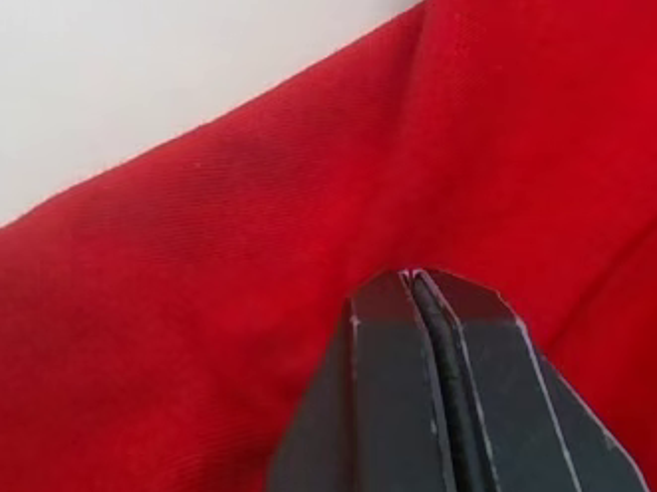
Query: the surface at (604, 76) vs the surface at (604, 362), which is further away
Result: the surface at (604, 76)
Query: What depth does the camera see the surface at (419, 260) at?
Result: 3.9 inches
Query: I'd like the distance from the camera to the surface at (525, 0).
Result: 4.6 inches
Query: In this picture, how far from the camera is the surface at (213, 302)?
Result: 3.6 inches
